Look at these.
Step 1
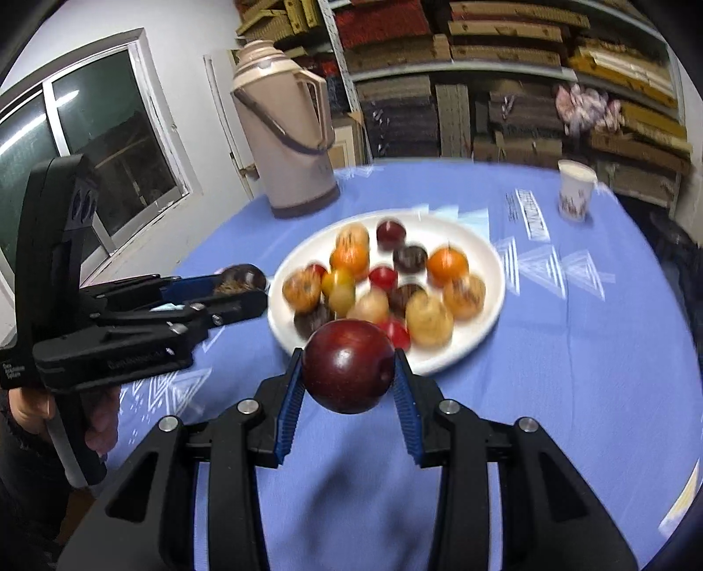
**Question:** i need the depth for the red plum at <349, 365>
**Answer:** 10.2 cm

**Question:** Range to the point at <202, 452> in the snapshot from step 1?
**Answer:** 6.3 cm

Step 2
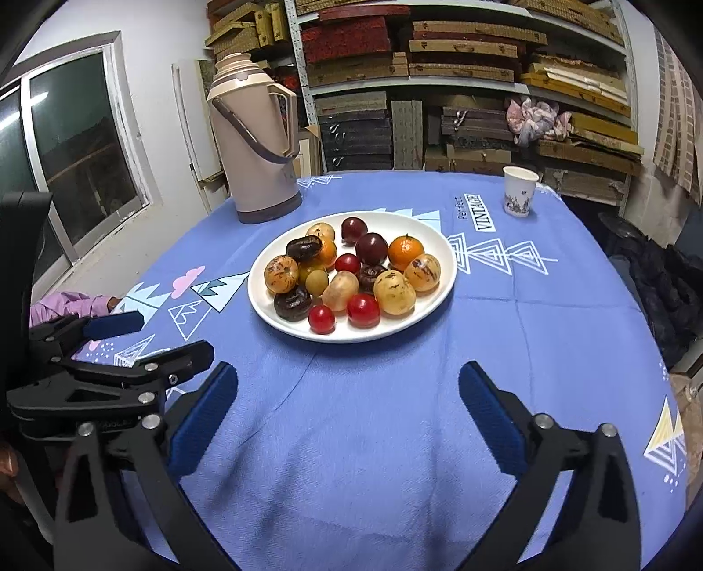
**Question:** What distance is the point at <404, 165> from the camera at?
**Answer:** 135.3 cm

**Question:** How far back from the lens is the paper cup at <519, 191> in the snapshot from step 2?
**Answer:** 39.7 cm

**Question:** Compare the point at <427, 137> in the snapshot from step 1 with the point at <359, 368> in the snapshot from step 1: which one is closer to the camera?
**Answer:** the point at <359, 368> in the snapshot from step 1

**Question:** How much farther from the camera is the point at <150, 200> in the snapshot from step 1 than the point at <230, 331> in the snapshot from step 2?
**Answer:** 81.9 cm

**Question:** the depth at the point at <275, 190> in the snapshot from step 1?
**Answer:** 51.0 cm

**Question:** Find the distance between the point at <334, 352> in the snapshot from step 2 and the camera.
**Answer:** 26.8 cm

